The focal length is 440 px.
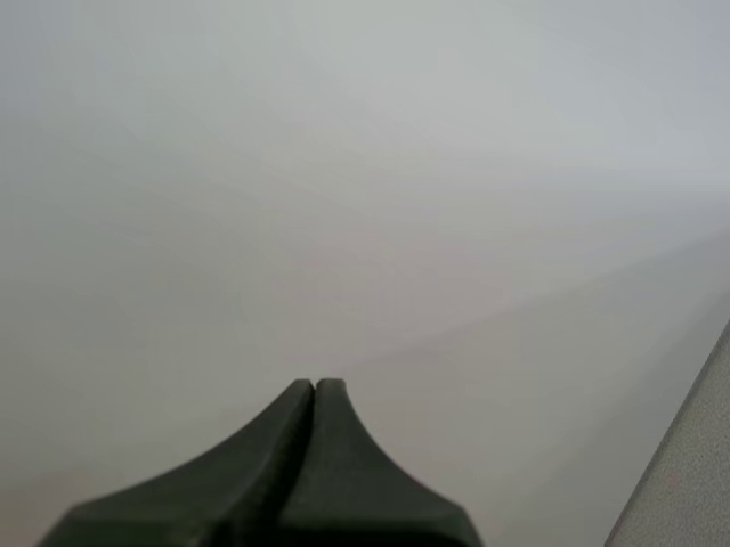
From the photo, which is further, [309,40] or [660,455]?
[660,455]

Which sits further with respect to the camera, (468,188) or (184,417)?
(184,417)

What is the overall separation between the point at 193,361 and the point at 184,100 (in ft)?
0.724

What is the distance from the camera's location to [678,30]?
343 millimetres

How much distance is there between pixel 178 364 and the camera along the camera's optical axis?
39.7 cm

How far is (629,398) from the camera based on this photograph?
1.449 feet

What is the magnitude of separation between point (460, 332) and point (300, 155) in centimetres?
20.9

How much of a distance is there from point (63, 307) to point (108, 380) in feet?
0.250

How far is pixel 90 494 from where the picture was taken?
0.434m

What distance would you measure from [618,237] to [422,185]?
18.4 cm

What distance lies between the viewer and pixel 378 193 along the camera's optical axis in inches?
14.30

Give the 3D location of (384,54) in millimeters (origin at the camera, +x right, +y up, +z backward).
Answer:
(13, 170, -333)

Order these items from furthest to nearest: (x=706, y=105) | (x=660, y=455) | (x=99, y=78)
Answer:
(x=660, y=455) > (x=706, y=105) > (x=99, y=78)

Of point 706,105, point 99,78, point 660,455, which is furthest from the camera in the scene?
point 660,455

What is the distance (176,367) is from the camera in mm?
398

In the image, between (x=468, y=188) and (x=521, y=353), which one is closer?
(x=468, y=188)

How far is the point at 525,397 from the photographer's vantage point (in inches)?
17.02

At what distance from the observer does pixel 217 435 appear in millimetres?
422

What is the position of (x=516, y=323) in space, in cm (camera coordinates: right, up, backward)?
(13.7, -4.2, -40.7)

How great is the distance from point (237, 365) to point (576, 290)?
316mm

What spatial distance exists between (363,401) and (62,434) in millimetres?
285

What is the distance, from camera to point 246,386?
40.8cm

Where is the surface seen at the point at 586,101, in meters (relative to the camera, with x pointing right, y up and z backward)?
(0.177, 0.142, -0.354)
